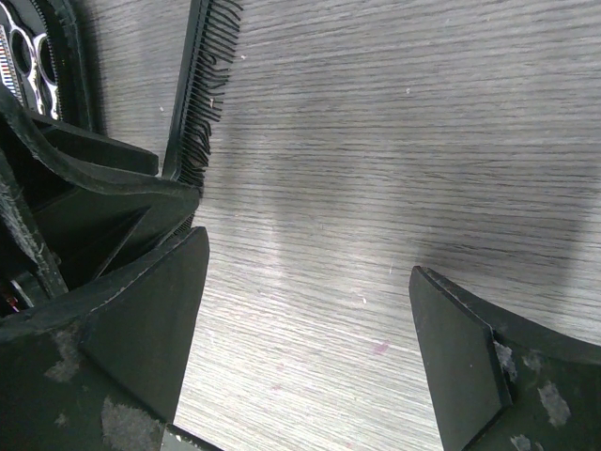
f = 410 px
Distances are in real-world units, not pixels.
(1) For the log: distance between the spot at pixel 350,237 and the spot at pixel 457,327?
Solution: ~0.070 metres
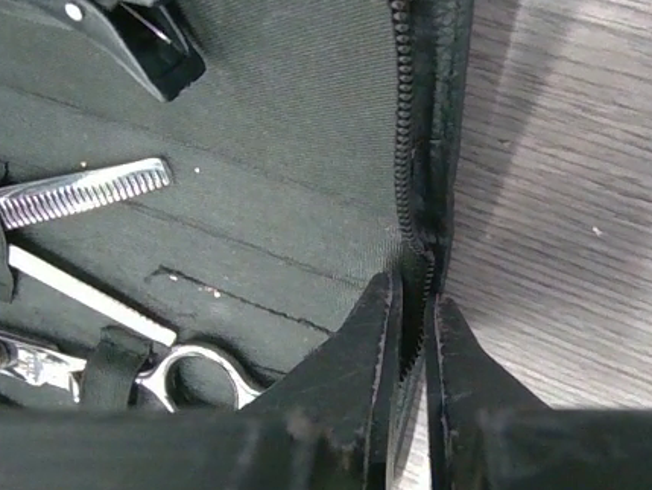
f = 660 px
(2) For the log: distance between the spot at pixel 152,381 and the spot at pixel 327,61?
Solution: ~0.103 metres
